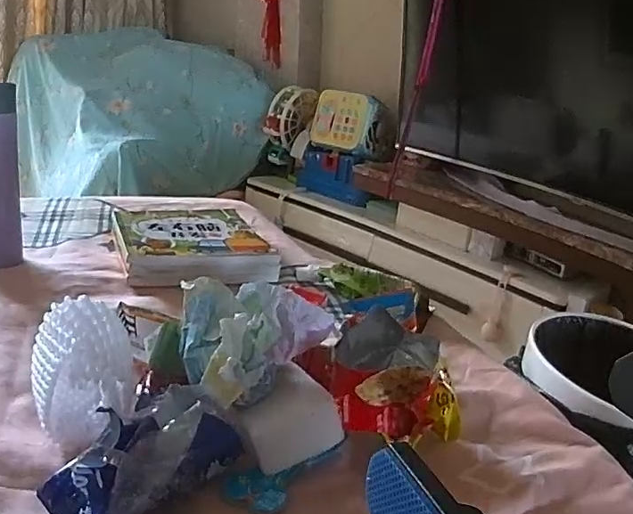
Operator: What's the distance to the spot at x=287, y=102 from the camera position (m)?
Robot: 1.870
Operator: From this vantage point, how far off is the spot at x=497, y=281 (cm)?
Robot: 130.0
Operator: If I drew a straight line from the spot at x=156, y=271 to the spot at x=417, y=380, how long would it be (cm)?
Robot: 30.1
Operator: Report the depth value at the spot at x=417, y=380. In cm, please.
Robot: 29.8
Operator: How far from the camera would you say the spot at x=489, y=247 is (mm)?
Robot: 1375
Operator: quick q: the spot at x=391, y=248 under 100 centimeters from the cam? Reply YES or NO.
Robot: NO
